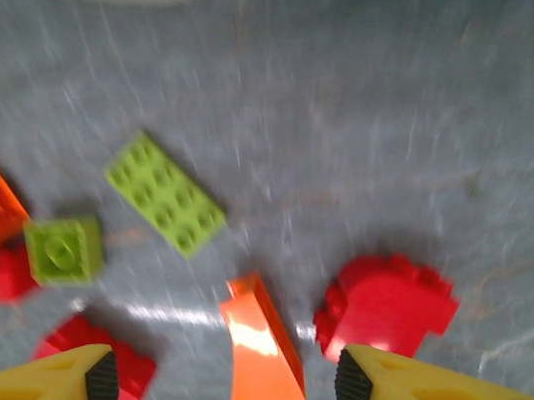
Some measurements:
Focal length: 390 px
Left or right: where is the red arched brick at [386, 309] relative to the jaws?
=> right
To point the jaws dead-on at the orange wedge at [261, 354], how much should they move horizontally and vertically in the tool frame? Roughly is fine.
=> right: 2 cm, then down: 7 cm
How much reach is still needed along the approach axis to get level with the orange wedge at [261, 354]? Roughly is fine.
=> roughly 7 cm
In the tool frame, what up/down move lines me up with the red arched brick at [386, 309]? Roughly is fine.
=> down: 4 cm
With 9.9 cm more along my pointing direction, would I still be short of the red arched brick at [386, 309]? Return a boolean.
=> false
